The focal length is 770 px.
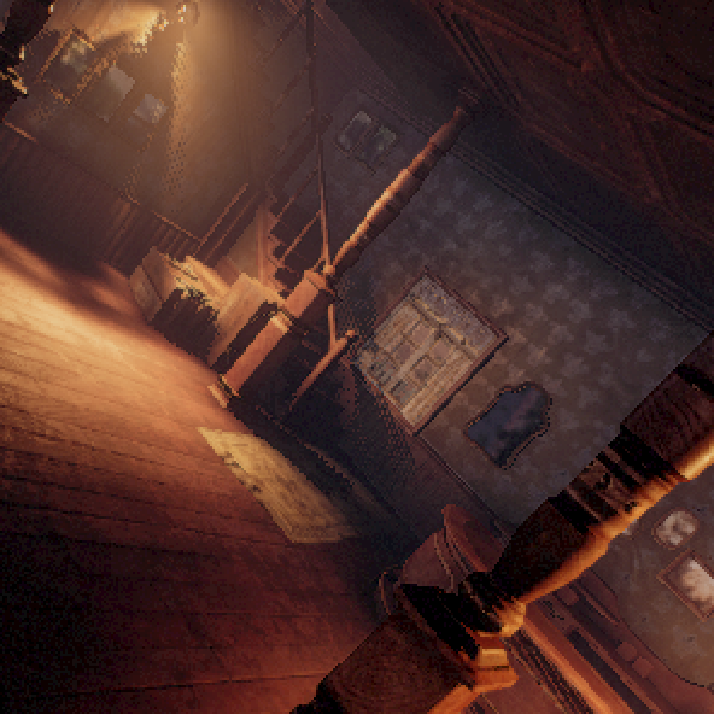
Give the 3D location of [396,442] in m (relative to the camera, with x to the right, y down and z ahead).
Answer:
(0.45, 1.13, 9.92)

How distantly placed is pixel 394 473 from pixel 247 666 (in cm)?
550

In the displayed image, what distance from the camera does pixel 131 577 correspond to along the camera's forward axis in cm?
432

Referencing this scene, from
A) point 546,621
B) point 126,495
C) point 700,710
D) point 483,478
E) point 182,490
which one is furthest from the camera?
point 483,478

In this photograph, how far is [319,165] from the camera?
33.3 feet

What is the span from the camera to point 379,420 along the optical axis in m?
10.1

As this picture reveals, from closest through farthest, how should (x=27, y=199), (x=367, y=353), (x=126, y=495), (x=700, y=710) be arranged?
(x=126, y=495) < (x=700, y=710) < (x=27, y=199) < (x=367, y=353)

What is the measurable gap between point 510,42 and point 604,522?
14.9ft

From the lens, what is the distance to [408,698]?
2.28 m

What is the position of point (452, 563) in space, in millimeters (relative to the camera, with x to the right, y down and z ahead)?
(749, 1715, 6369)

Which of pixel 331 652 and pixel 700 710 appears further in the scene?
pixel 700 710

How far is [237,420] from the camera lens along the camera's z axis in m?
8.12

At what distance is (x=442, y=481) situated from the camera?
9.48 metres

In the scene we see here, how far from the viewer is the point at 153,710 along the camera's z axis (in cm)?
353

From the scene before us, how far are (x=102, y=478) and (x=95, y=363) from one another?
6.07 ft

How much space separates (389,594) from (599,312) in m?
4.30

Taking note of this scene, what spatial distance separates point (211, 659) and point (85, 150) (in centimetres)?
624

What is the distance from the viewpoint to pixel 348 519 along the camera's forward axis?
7.98 m

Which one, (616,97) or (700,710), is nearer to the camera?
(616,97)

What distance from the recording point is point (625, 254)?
362 inches

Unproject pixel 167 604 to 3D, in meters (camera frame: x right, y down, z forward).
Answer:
(-1.13, 1.48, 4.36)

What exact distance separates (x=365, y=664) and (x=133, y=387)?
491cm

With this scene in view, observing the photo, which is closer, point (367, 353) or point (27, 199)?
point (27, 199)
